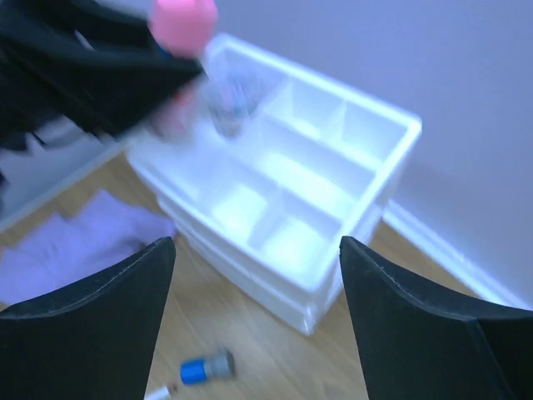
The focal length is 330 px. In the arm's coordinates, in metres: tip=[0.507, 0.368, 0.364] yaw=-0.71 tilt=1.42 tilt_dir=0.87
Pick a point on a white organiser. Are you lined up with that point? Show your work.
White organiser: pixel (275, 233)
Spot straight below the gripper: (284, 349)
Gap right in the image ≈ 0.001 m
Gap up in the image ≈ 0.073 m
Image right, in the arm's axes = (cos(yaw), sin(yaw)) = (cos(-0.71), sin(-0.71)) = (0.758, -0.652)
Image up, in the arm's axes = (-sin(yaw), cos(yaw)) = (0.652, 0.758)
Move = gap right × image right + gap up × image up = 0.001 × (0.758, -0.652) + 0.073 × (0.652, 0.758) = (0.048, 0.055) m
Goal = tip + move = (0.507, 0.368) + (0.048, 0.055) = (0.555, 0.423) m
Length of the move = √(0.048² + 0.055²) = 0.073 m
Lined up (within 0.02 m)? 0.073 ≥ 0.02, so no
